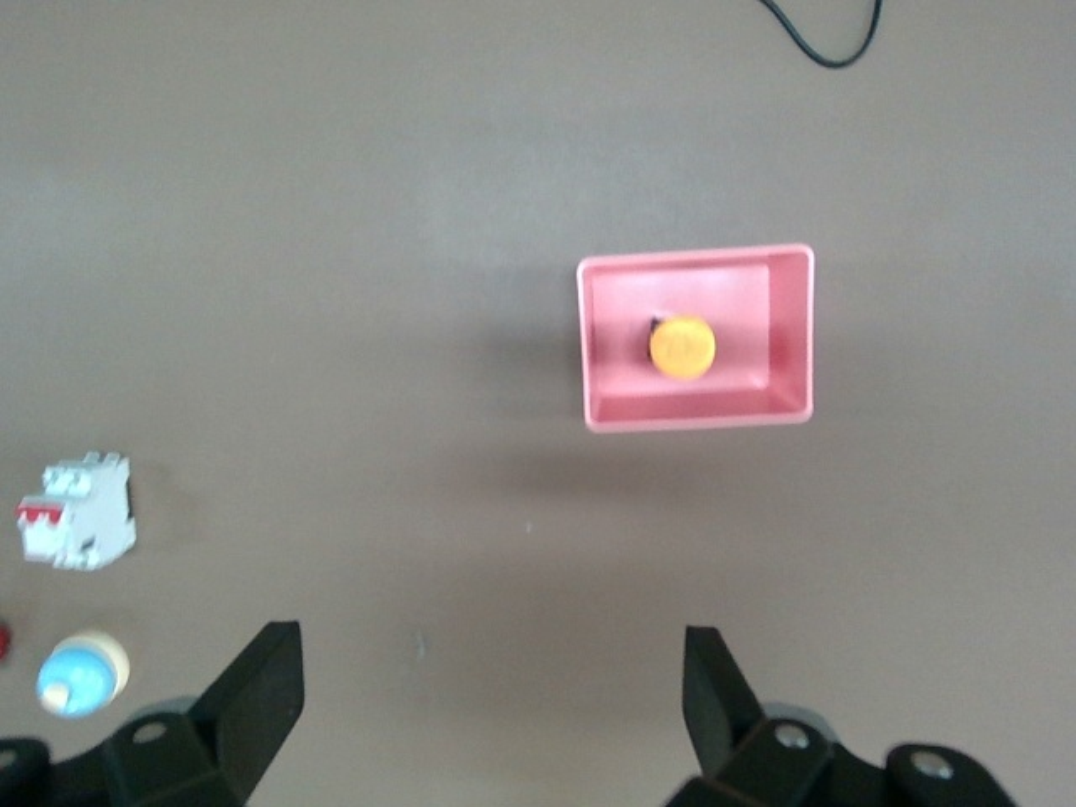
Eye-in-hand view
**Question:** Which border of the frame, right or left, lies furthest from the pink box near (752, 293)?
A: left
B: right
**Answer:** A

**Question:** After a horizontal flip of this frame, like a selfie preview, where would the pink box near (752, 293) appear: right or left?
A: left
B: right
**Answer:** A

